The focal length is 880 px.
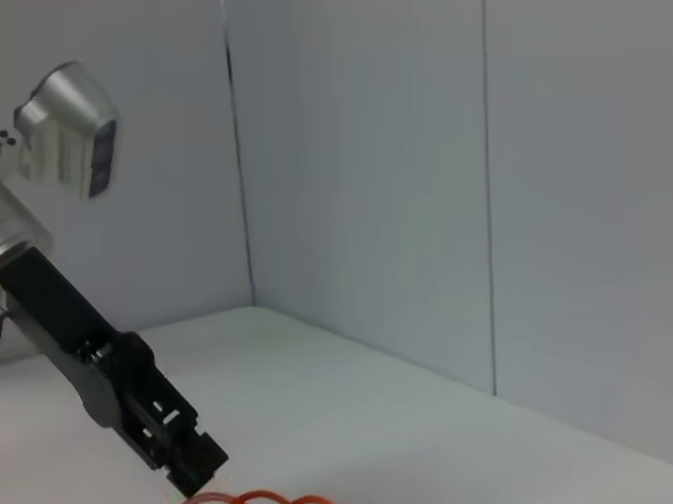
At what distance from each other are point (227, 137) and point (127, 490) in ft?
1.53

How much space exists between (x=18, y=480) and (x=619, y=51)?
0.47 m

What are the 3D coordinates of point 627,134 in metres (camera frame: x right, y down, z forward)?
(0.169, -0.069, 0.511)

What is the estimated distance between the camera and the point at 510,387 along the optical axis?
25.24 inches

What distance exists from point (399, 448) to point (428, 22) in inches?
12.04

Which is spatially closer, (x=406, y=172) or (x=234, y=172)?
(x=406, y=172)

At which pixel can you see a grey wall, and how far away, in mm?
(539, 132), 568 mm

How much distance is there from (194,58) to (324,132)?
0.659ft

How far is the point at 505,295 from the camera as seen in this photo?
62.7 cm

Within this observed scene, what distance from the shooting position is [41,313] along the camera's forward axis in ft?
1.31

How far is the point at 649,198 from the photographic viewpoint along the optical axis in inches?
19.95

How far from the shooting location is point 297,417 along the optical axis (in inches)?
25.75

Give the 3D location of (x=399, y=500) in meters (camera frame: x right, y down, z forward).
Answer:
(0.037, 0.147, 0.519)

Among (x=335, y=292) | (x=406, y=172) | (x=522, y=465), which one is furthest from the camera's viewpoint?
(x=335, y=292)

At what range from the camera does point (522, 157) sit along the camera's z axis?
0.59 meters

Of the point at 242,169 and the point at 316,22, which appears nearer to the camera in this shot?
the point at 316,22

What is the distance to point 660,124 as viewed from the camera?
1.611 feet

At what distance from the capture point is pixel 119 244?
2.923ft
